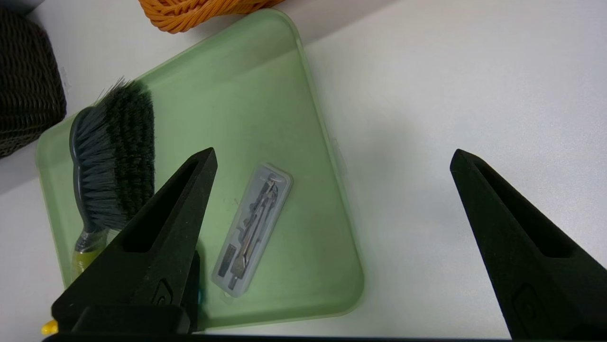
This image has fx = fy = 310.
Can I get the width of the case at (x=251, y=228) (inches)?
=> approximately 1.5 in
